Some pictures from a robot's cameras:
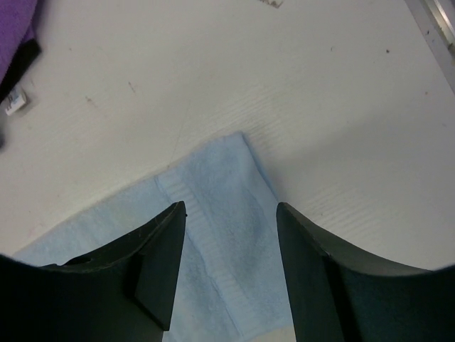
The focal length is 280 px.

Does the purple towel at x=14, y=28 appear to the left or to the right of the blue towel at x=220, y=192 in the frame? left
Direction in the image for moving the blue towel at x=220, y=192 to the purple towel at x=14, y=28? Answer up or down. up
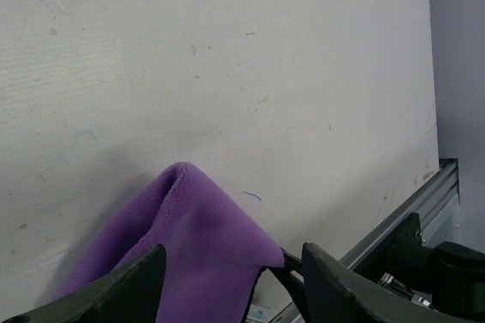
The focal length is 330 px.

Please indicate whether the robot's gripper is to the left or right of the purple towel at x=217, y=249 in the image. right
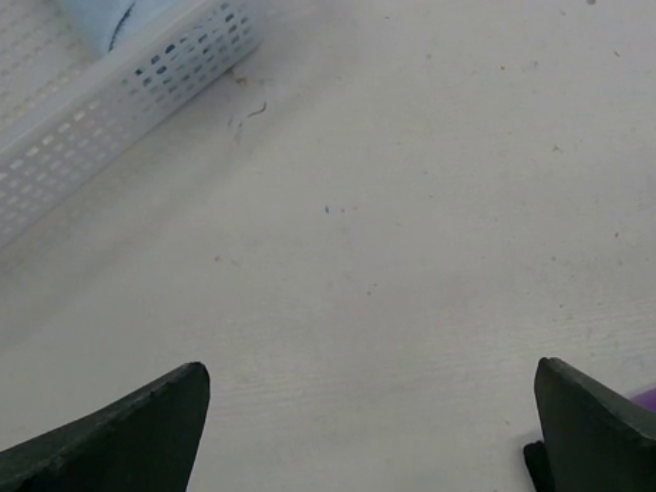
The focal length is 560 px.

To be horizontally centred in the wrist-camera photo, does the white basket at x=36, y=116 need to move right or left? right
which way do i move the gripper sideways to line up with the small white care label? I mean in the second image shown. right
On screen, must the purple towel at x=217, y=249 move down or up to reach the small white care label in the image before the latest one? down
